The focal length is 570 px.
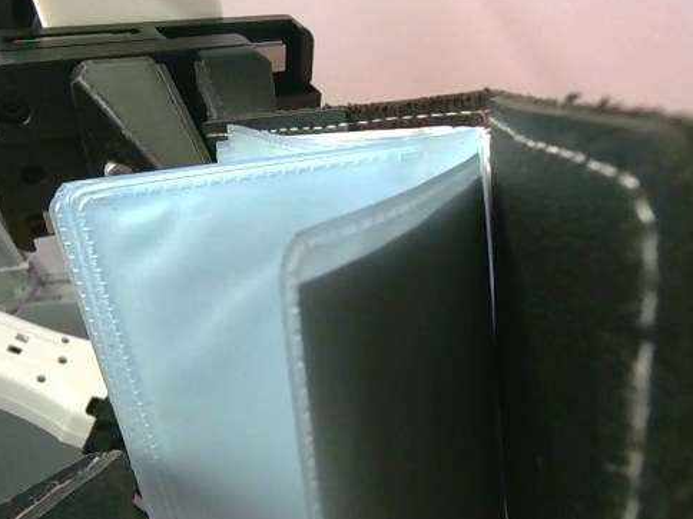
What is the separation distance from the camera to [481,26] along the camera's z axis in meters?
0.550

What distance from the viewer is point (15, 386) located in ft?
1.249

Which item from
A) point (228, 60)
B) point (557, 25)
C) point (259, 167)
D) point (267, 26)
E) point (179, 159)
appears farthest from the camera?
point (557, 25)

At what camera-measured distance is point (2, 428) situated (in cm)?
56.9

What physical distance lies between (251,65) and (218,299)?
9.4 cm

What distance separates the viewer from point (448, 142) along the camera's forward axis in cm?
8.3

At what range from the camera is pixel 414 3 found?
538 mm

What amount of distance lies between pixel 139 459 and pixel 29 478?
0.527 m

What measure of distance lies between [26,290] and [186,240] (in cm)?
75.2

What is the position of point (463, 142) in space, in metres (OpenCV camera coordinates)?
(0.017, -0.017, 0.082)

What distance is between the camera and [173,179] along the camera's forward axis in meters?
0.081

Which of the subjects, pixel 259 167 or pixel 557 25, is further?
pixel 557 25

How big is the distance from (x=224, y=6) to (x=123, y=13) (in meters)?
0.412

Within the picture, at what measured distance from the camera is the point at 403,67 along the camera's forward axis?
577 millimetres

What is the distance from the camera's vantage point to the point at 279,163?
3.19 inches

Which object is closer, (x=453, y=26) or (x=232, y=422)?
(x=232, y=422)

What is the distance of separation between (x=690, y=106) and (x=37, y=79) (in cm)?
65.4

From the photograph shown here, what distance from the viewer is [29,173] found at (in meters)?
0.166

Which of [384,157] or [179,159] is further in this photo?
[179,159]

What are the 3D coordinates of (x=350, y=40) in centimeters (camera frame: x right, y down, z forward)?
(0.4, -21.5, 56.2)

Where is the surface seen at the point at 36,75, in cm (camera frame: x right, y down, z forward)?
(-7.6, -4.5, 14.4)

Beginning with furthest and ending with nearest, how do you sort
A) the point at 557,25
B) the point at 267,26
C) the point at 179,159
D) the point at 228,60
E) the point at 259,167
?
1. the point at 557,25
2. the point at 267,26
3. the point at 228,60
4. the point at 179,159
5. the point at 259,167

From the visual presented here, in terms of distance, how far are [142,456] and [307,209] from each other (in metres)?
0.050
